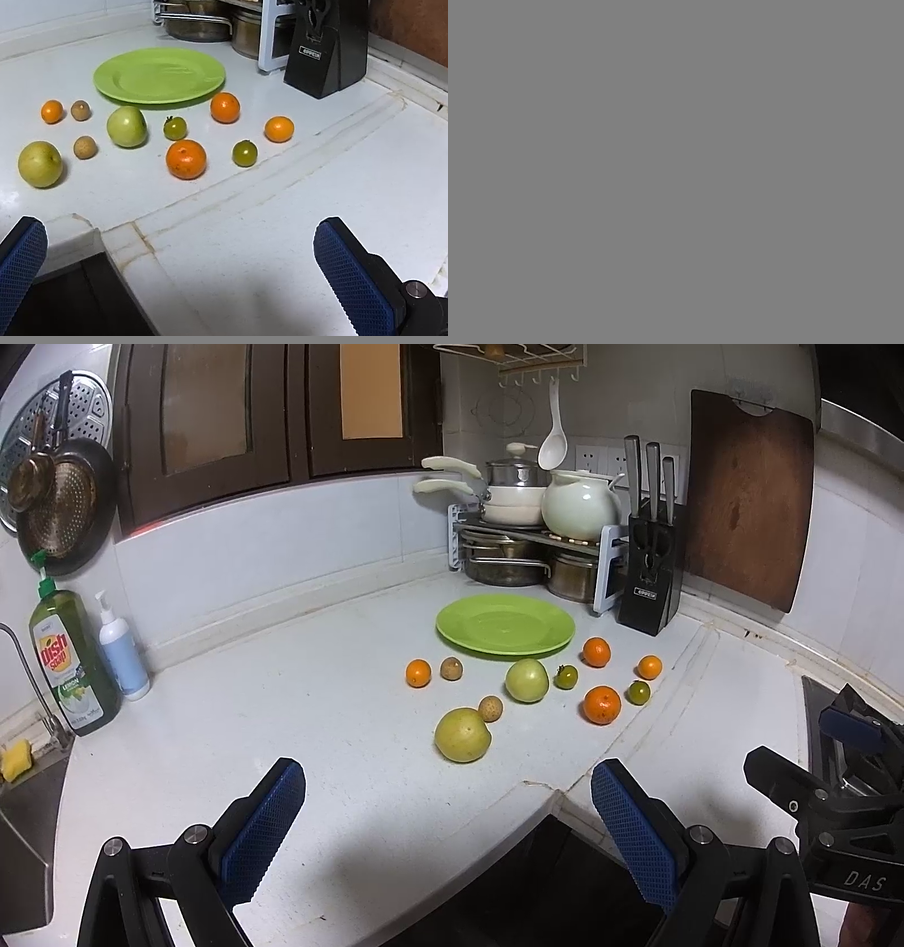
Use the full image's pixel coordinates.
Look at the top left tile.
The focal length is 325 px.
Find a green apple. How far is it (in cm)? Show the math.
Location: (127, 127)
Edge pixels: (121, 107), (132, 149)
Apparent span = √((132 − 121)² + (149 − 107)²) = 43 px
Actual span ≈ 5.1 cm
Distance = focal length × actual span / apparent span = 325 × 5.1 / 43 = 38.5 cm
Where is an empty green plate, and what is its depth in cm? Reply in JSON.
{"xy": [159, 76], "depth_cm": 56.2}
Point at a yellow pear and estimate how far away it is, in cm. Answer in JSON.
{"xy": [39, 164], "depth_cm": 31.0}
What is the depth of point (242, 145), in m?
0.358
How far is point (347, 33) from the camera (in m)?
0.456
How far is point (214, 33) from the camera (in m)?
0.715
